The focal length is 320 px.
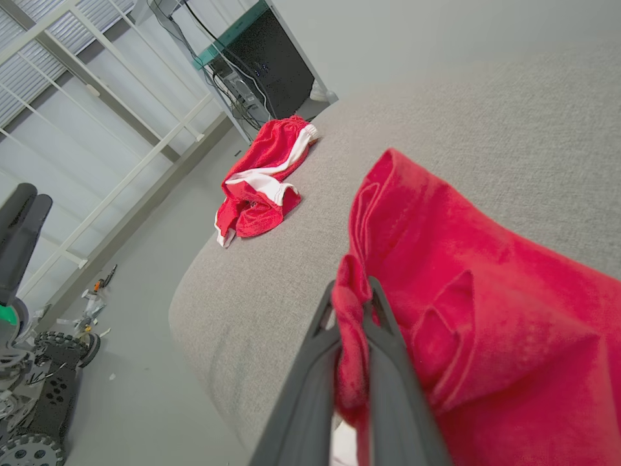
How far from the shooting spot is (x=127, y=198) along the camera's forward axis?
2.167 m

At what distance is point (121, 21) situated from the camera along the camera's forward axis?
184.9cm

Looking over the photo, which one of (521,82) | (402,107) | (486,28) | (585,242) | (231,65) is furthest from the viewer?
(231,65)

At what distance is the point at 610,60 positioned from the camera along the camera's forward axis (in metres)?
0.216

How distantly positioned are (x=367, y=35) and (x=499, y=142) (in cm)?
65.1

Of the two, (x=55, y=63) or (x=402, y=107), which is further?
(x=55, y=63)

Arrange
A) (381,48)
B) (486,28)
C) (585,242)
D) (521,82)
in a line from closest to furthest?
(585,242)
(521,82)
(486,28)
(381,48)

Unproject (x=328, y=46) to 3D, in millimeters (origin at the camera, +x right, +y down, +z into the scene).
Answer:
(50, -476, 853)

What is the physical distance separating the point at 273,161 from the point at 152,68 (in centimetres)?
194.4

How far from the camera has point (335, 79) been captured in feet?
3.076

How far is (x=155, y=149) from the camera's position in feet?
7.102

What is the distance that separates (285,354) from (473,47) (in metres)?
0.683

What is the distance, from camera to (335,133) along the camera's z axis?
457 mm

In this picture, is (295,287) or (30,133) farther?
(30,133)

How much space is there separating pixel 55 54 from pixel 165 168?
751 millimetres

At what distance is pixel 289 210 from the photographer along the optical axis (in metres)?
0.382

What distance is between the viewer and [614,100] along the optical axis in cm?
18.9

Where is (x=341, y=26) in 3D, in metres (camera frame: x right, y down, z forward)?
(0.076, -0.482, 0.779)

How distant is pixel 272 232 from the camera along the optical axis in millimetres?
379

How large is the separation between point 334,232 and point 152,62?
216.4 cm

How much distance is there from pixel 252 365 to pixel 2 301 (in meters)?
0.160

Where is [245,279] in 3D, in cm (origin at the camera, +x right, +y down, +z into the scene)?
(-7.0, 5.2, 35.5)

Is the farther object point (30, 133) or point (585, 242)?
point (30, 133)
